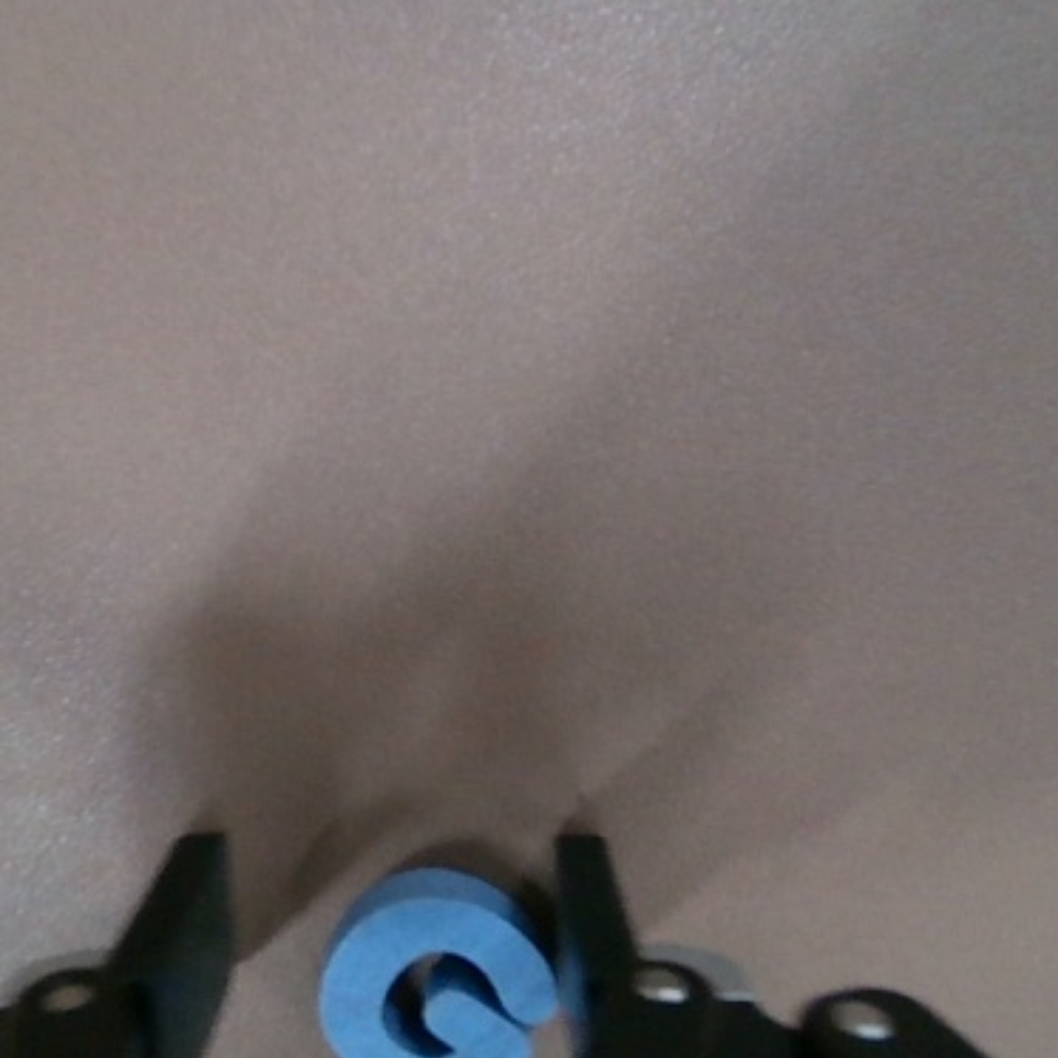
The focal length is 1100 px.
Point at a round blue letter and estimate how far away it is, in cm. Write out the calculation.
Pixel: (441, 991)
Endpoints: (335, 933), (531, 1041)
Span in the image = sqrt((531 - 335)**2 + (1041 - 933)**2) = 224 px
Real span ~ 3.1 cm
Distance from the camera = focal length * real span / span in the image = 1100 * 3.1 / 224 = 15.2 cm
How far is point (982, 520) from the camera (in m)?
0.146
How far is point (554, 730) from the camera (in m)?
0.151
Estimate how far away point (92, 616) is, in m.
0.150
